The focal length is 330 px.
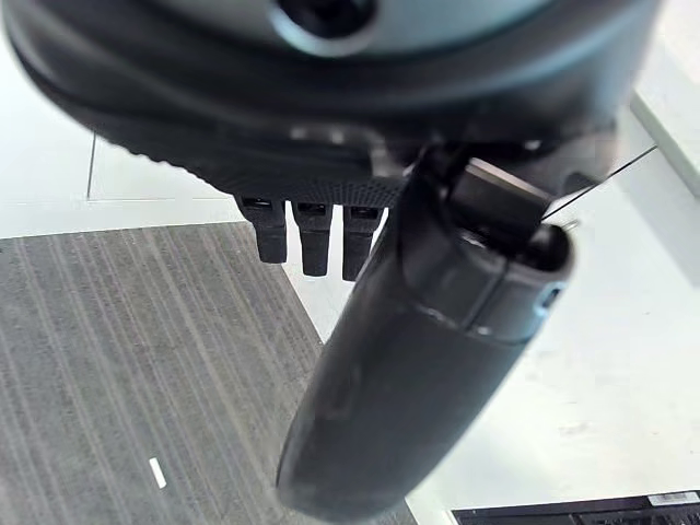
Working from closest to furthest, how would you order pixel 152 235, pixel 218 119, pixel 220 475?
pixel 218 119 → pixel 220 475 → pixel 152 235

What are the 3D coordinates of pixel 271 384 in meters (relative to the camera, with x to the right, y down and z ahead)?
(-0.202, 0.236, 0.716)

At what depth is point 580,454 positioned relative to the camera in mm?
524

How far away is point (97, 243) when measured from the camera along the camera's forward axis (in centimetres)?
64.7

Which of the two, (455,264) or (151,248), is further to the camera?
(151,248)

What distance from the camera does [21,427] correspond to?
470 millimetres

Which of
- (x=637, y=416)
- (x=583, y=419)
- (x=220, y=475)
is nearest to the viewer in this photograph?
(x=637, y=416)

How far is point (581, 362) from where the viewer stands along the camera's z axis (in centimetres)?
49.2

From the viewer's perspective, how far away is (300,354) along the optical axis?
78.8 cm

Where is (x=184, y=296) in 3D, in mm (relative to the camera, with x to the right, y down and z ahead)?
(-381, 46, 697)

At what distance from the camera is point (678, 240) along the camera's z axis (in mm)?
388

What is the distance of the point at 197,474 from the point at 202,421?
0.083 meters

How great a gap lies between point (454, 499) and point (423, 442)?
81.4cm

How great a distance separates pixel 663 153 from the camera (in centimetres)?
37.3

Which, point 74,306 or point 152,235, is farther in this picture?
point 152,235

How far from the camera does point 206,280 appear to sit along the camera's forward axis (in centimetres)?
74.2

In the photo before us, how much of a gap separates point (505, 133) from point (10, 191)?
69.7 cm

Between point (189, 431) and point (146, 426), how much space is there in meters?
0.071

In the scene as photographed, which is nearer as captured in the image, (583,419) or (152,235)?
(583,419)

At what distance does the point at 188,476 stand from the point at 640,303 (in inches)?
28.45

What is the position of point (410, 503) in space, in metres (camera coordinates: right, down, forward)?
(0.102, 0.511, 0.741)

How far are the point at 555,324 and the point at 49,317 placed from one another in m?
0.822

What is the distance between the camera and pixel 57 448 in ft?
1.591
